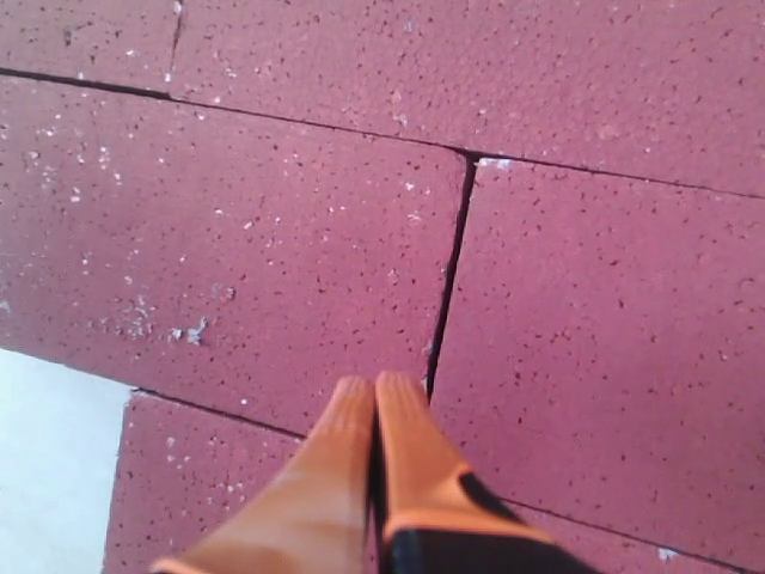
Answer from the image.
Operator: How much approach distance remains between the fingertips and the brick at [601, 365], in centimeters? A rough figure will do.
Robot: Estimated 8 cm.
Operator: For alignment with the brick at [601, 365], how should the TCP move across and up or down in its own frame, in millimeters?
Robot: Go 78 mm to the right and 33 mm down.
